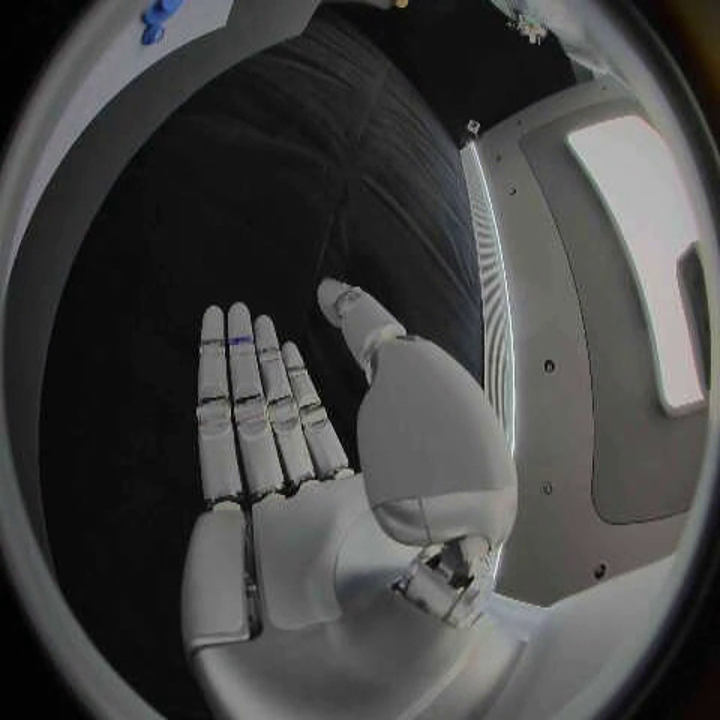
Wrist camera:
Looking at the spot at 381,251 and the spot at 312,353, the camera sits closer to the spot at 312,353.
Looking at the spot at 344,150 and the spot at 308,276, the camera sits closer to the spot at 308,276.
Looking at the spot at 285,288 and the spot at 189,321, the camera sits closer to the spot at 189,321.
